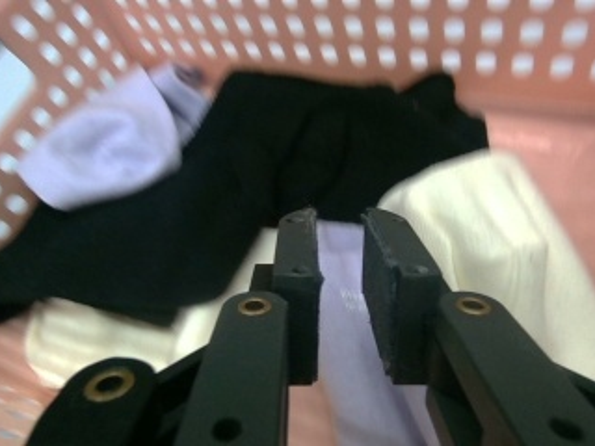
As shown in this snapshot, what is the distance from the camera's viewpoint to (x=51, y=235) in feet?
0.642

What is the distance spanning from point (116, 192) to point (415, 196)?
140mm

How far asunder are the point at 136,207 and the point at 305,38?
0.385 feet

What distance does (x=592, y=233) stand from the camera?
5.98 inches

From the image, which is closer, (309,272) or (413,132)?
(309,272)

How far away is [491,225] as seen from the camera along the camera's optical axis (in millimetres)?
120

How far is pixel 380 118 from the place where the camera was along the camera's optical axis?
0.186m

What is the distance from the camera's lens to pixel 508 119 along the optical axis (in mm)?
184

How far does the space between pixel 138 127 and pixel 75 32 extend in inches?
2.88

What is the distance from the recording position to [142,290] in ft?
0.555

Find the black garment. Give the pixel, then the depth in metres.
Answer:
(222, 186), 0.188 metres

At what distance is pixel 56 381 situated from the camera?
6.69 inches

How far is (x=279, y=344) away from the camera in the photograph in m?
0.063

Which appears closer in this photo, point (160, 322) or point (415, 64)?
point (160, 322)

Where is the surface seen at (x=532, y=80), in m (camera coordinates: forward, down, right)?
(0.175, -0.063, 0.104)

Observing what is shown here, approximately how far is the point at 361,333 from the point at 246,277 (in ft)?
0.192

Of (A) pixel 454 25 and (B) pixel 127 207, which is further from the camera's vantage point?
(B) pixel 127 207

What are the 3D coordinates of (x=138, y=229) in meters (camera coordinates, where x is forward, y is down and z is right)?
(0.186, 0.003, -0.073)
